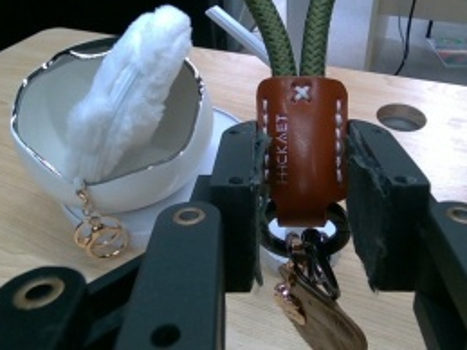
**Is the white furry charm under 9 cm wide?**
Yes

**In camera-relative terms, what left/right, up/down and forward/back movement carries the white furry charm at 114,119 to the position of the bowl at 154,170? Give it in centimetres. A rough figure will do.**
right 1, down 3 and forward 3

